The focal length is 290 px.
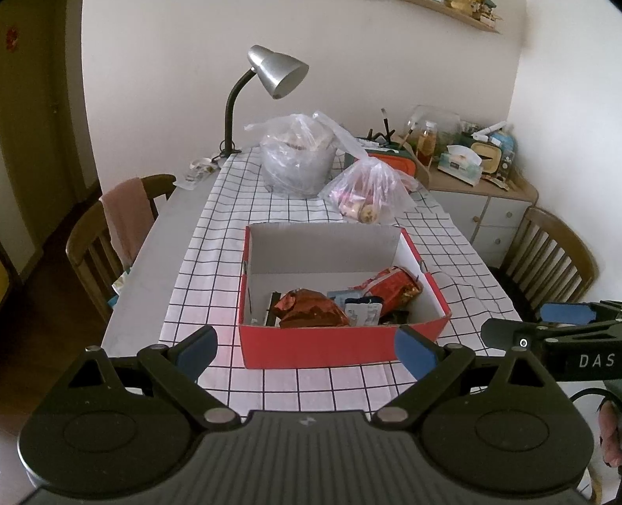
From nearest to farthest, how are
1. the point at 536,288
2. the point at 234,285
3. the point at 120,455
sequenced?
the point at 120,455
the point at 234,285
the point at 536,288

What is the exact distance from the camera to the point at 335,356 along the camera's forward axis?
1.242ft

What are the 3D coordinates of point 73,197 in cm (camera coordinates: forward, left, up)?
(203.1, 219.8, 52.9)

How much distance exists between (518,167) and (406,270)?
1096 mm

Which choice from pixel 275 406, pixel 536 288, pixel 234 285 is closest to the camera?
pixel 275 406

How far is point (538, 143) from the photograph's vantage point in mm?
929

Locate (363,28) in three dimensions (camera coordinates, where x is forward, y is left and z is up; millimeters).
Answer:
(827, -192, 814)

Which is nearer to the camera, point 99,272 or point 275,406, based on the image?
point 275,406

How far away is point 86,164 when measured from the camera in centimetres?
204.3

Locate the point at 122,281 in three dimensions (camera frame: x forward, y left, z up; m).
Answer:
(0.740, 0.558, -0.084)

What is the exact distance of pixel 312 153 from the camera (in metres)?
0.73

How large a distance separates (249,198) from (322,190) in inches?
7.80

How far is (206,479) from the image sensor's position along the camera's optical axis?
1.48 inches

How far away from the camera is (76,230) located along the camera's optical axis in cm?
57.2

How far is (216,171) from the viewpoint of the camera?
35.14 inches

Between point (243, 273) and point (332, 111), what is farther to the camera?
point (332, 111)

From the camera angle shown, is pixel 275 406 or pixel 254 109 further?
pixel 254 109

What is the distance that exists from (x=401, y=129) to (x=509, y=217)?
1.910 ft

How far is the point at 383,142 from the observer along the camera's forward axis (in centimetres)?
80.1

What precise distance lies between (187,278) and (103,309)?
413mm

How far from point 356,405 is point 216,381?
195 millimetres

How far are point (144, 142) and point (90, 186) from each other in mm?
1896

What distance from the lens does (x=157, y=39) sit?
2.416 ft
